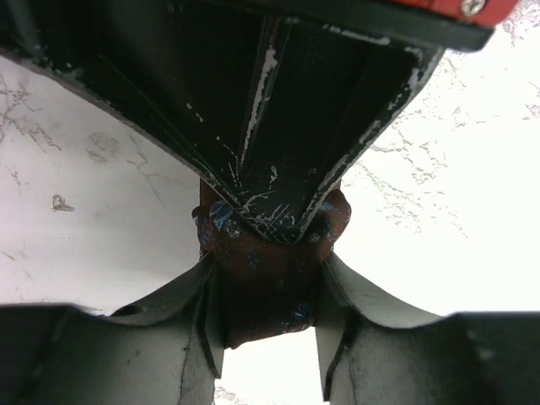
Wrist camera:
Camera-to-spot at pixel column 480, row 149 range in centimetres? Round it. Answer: 15
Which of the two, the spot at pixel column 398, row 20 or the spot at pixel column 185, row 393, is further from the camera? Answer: spot at pixel column 185, row 393
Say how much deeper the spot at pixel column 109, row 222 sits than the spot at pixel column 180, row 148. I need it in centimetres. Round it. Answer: 7
